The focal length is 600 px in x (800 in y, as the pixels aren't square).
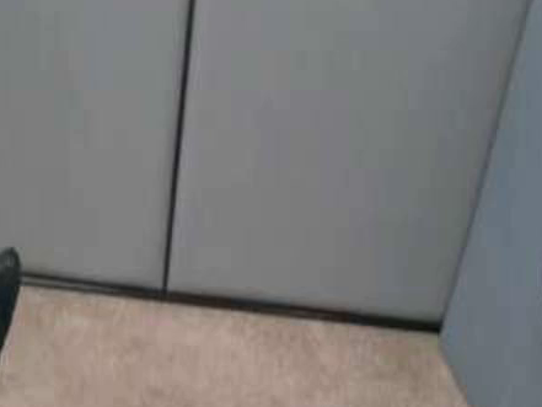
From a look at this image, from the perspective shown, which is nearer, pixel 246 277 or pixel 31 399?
pixel 31 399

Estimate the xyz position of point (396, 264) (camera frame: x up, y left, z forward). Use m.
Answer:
(-0.065, -0.172, 0.838)

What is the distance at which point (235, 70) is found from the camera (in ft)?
2.367

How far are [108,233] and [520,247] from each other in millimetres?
504

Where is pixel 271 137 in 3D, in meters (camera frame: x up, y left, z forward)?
(0.061, 0.002, 0.755)

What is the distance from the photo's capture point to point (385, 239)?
0.821 meters

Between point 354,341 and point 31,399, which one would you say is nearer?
point 31,399

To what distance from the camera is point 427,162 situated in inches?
30.92

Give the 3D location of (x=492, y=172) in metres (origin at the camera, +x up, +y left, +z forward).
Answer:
(0.027, -0.271, 0.757)

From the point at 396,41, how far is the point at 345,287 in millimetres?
264

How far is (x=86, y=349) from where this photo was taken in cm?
71.3

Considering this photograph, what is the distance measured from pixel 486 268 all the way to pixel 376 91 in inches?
8.25

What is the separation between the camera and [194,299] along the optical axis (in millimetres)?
833

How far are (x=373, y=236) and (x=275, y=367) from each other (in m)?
0.188

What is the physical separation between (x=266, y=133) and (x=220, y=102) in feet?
0.211

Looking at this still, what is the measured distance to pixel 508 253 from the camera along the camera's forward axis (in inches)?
27.75

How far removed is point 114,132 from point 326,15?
275 millimetres

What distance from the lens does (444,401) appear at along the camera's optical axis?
0.792 metres

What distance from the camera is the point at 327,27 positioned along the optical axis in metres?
0.712

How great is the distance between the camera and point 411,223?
0.815 meters
